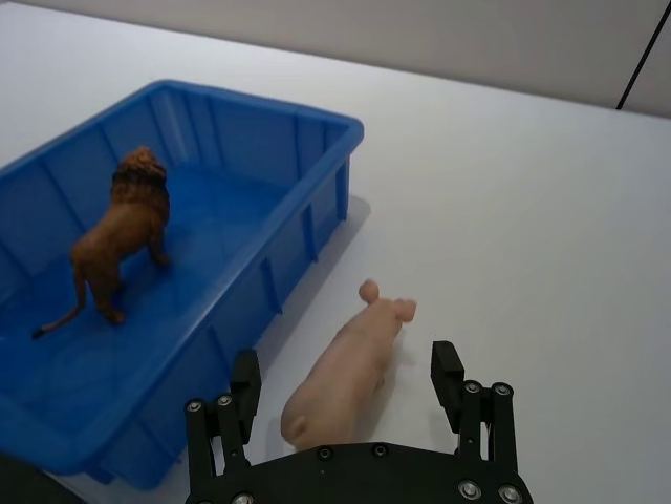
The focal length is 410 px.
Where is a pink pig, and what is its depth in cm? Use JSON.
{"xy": [320, 414], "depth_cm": 16.3}
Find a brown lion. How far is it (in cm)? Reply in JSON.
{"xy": [133, 223], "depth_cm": 24.9}
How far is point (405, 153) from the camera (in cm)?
37.6
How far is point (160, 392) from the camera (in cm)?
16.5
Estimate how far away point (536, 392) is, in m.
0.218
